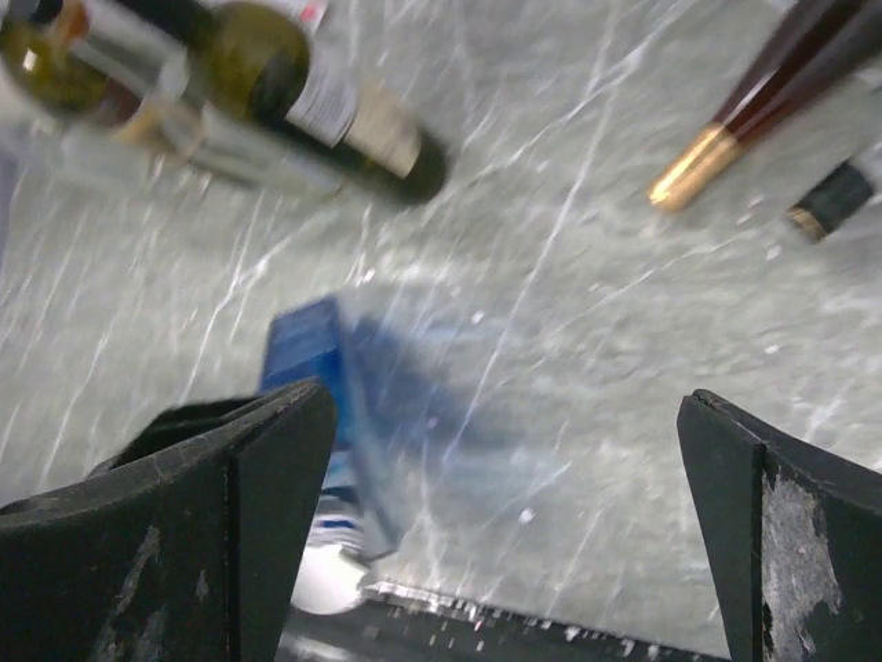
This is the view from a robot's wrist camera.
Q: Which of the two gets the smaller horizontal pixel coordinate, the black cap seen at (841, 193) or the green wine bottle seen at (48, 75)? Format: JSON
A: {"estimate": "the green wine bottle"}
Q: Which side, left or right, should the arm veer to deliberately nudge the green wine bottle seen at (48, 75)? Format: JSON
A: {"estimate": "left"}
Q: Would a small pan to the left move the black cap seen at (841, 193) closer to the edge of the picture? Format: JSON
A: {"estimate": "yes"}
